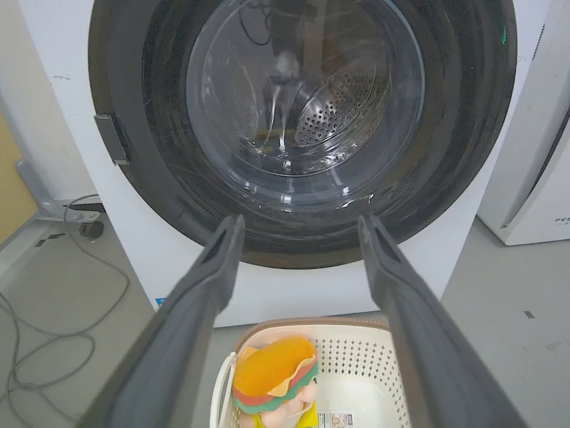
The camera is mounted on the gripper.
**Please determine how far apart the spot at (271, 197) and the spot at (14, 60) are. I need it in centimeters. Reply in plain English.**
A string stretched from the spot at (271, 197) to the spot at (14, 60) would measure 87.2 centimeters.

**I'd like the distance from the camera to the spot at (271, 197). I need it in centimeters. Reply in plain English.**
Relative to the camera, the spot at (271, 197) sits at a depth of 47.4 centimeters.

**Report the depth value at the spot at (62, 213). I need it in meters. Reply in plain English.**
The camera sees the spot at (62, 213) at a depth of 1.019 meters.

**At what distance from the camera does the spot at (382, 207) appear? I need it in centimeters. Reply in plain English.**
The z-distance from the camera to the spot at (382, 207) is 44.2 centimeters.

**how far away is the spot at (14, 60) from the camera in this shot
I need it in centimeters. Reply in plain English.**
From the lens, the spot at (14, 60) is about 78.9 centimeters away.

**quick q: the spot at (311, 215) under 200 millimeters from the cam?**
nope

